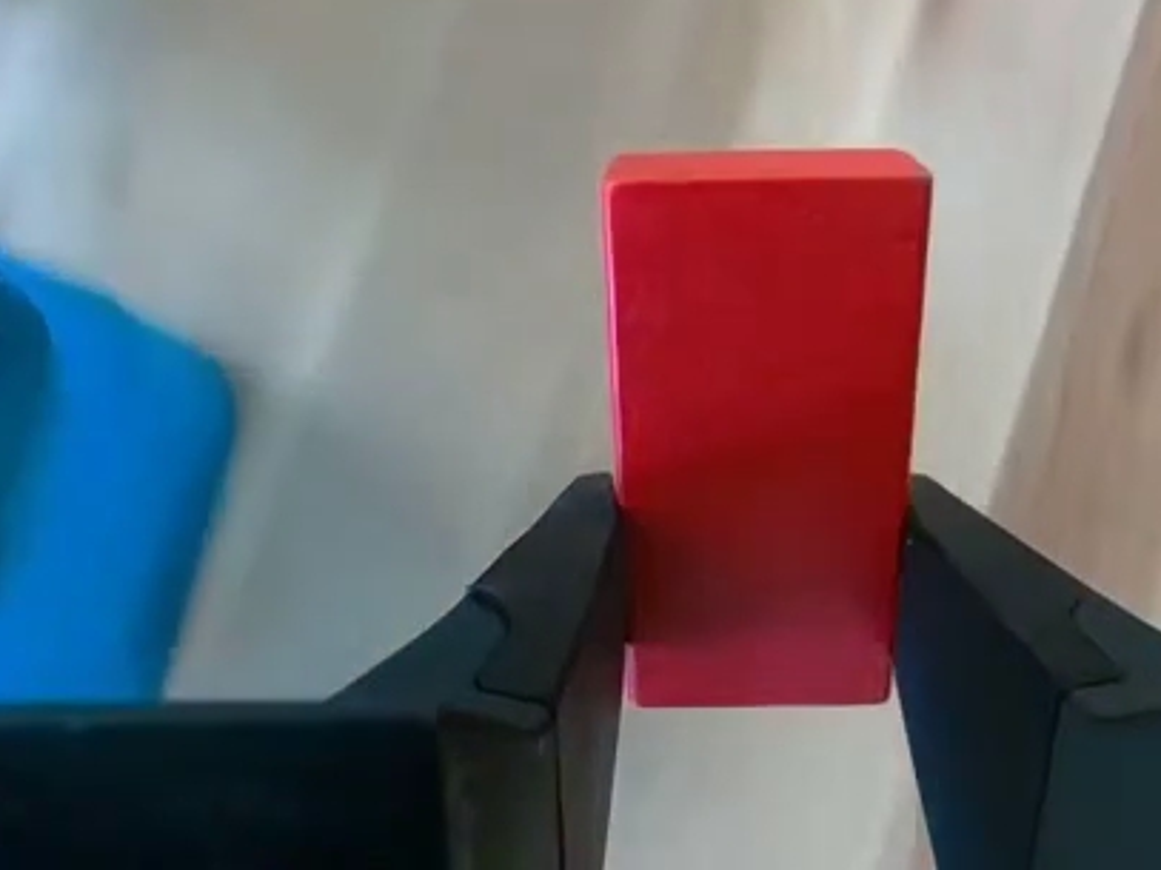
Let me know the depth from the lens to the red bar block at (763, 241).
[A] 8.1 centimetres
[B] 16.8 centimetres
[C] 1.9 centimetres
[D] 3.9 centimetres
[A] 8.1 centimetres
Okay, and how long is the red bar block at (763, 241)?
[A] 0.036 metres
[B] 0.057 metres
[B] 0.057 metres
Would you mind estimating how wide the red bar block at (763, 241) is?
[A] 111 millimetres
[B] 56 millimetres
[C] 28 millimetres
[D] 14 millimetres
[C] 28 millimetres
